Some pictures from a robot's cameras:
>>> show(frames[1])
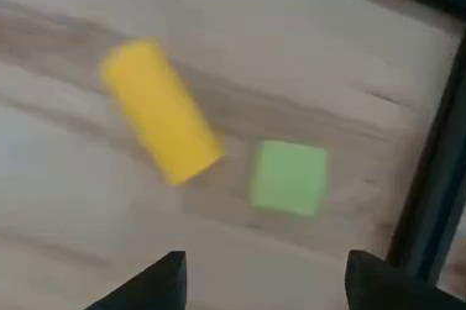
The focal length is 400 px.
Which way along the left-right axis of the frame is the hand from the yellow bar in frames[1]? right
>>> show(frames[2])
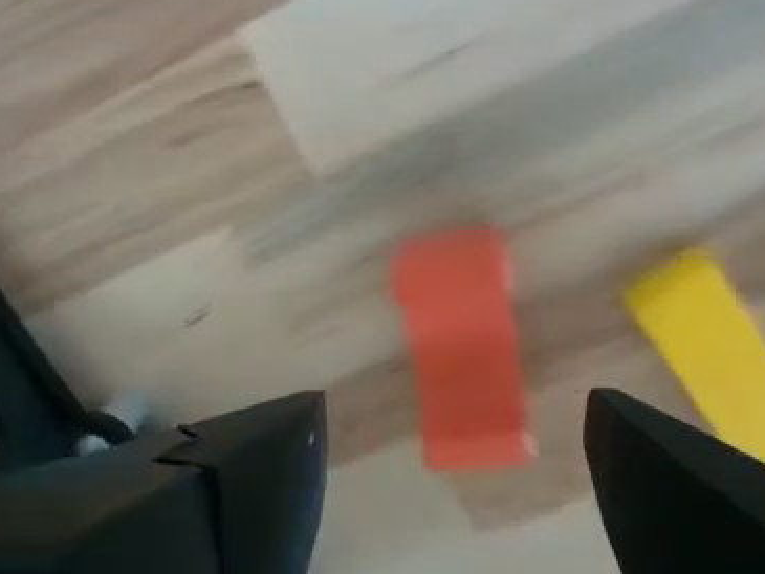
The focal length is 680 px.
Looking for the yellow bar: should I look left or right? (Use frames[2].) right
